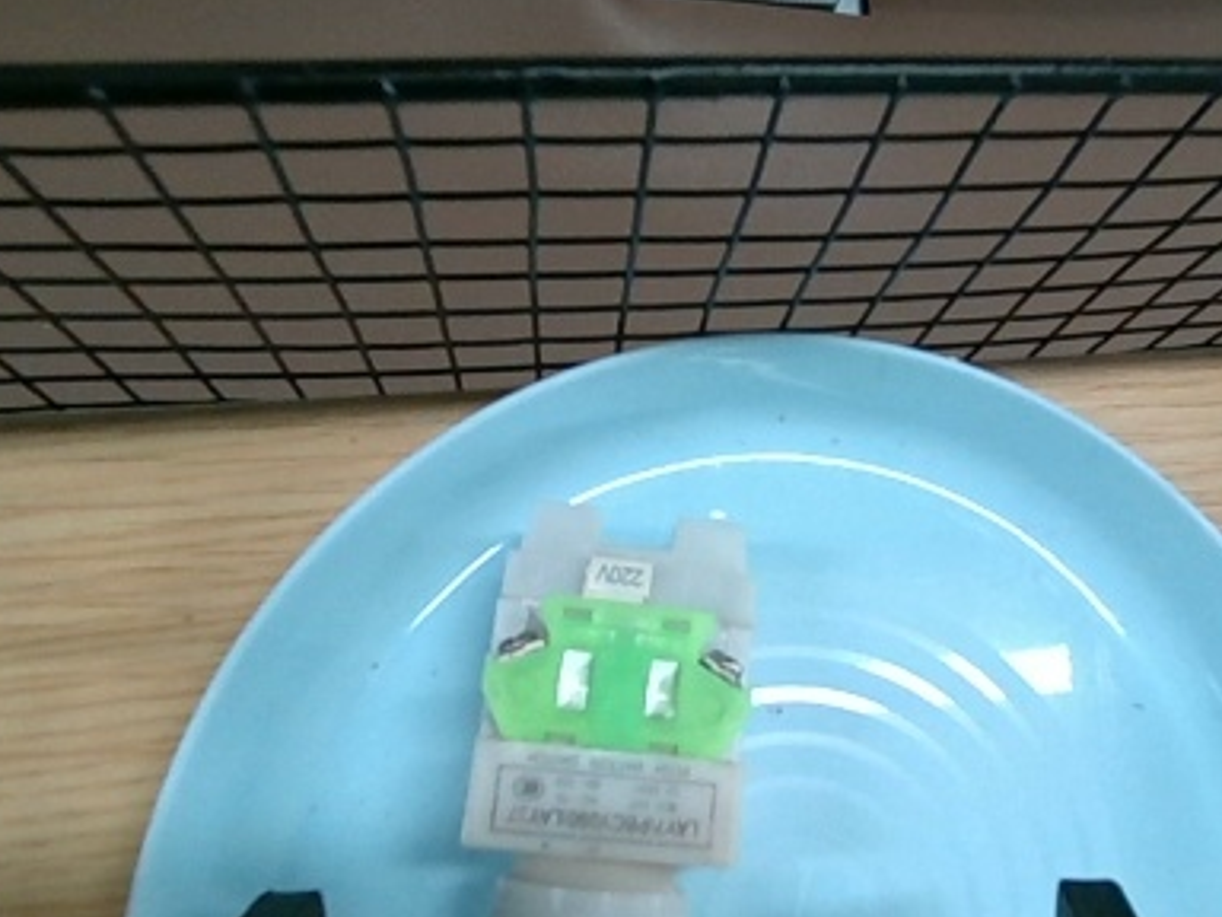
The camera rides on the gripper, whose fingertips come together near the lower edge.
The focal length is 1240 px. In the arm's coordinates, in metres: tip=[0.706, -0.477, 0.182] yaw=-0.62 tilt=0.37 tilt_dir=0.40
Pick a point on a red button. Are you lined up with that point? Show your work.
Red button: pixel (599, 788)
Where the gripper would land: (691, 905)
Gap right in the picture ≈ -0.013 m
Gap up in the picture ≈ 0.017 m
Picture right, in the arm's axes = (cos(yaw), sin(yaw)) = (cos(-0.62), sin(-0.62)) = (0.814, -0.581)
Picture up, in the arm's axes = (-sin(yaw), cos(yaw)) = (0.581, 0.814)
Move = gap right × picture right + gap up × picture up = -0.013 × (0.814, -0.581) + 0.017 × (0.581, 0.814) = (-0.001, 0.021) m
Target = tip + move = (0.706, -0.477) + (-0.001, 0.021) = (0.705, -0.456) m
Distance to move = √((-0.001)² + 0.021²) = 0.021 m
Lined up (within 0.02 m)? 0.021 ≥ 0.02, so no
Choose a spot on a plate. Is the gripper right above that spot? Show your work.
Plate: pixel (1054, 689)
Where the gripper would land: (691, 905)
Gap right in the picture ≈ 0.064 m
Gap up in the picture ≈ 0.030 m
Picture right, in the arm's axes = (cos(yaw), sin(yaw)) = (cos(-0.62), sin(-0.62)) = (0.814, -0.581)
Picture up, in the arm's axes = (-sin(yaw), cos(yaw)) = (0.581, 0.814)
Move = gap right × picture right + gap up × picture up = 0.064 × (0.814, -0.581) + 0.030 × (0.581, 0.814) = (0.070, -0.013) m
Target = tip + move = (0.706, -0.477) + (0.070, -0.013) = (0.776, -0.490) m
Distance to move = √(0.070² + (-0.013)²) = 0.071 m
Lined up (within 0.02 m)? 0.071 ≥ 0.02, so no
